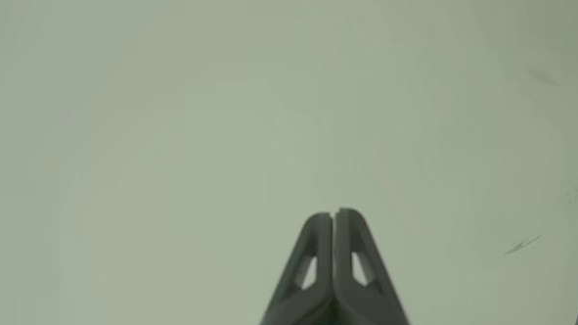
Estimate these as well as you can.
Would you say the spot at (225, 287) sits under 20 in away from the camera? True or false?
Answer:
False
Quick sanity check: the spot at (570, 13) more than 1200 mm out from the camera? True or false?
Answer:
False
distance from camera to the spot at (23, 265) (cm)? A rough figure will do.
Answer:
The depth is 63 cm.
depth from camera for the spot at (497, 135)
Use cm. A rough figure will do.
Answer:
Looks like 59 cm.
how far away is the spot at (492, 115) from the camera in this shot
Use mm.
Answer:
It's roughly 576 mm from the lens.
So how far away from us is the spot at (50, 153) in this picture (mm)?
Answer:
Depth: 556 mm.
